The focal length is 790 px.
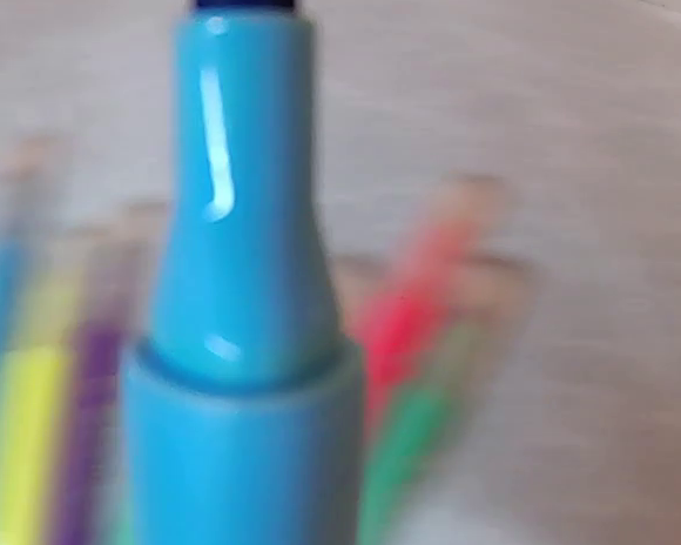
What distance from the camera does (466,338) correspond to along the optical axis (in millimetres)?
211

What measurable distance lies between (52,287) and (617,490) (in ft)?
0.58

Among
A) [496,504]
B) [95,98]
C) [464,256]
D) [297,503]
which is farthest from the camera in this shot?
[95,98]

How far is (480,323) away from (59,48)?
17.7cm

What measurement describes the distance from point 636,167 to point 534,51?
49 mm

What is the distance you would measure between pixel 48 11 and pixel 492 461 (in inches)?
8.79

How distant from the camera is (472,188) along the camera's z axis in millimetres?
224

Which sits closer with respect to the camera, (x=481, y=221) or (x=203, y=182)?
(x=203, y=182)

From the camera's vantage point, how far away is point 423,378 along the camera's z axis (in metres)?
0.21

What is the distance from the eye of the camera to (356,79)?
0.24 metres

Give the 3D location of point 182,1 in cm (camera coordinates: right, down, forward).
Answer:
(-5.3, -9.7, 26.3)

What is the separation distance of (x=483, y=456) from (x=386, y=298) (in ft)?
0.16

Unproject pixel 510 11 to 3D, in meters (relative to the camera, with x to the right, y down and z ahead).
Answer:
(0.057, -0.085, 0.242)

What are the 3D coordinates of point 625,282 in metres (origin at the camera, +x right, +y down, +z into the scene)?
(0.080, 0.001, 0.209)

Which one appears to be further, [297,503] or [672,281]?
[672,281]

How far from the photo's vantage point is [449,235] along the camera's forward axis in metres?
0.22

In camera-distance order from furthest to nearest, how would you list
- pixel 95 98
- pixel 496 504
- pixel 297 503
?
pixel 95 98, pixel 496 504, pixel 297 503

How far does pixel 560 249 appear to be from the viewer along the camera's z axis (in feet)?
0.71

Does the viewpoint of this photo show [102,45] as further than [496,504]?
Yes

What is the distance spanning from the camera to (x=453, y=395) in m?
0.21

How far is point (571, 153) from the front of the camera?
8.80 inches

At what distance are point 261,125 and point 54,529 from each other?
0.19m

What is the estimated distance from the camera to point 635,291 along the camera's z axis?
20.8 centimetres
